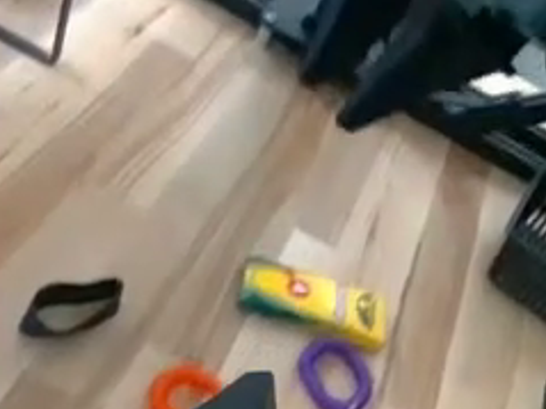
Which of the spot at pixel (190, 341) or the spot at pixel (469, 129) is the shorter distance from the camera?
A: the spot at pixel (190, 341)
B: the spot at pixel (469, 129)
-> A: the spot at pixel (190, 341)
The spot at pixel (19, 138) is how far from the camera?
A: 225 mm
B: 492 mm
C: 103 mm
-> B: 492 mm
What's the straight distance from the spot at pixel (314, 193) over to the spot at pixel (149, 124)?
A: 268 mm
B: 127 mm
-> B: 127 mm
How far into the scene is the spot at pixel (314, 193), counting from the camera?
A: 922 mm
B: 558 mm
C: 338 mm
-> B: 558 mm
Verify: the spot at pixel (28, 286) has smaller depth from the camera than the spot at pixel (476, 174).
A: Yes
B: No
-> A: Yes
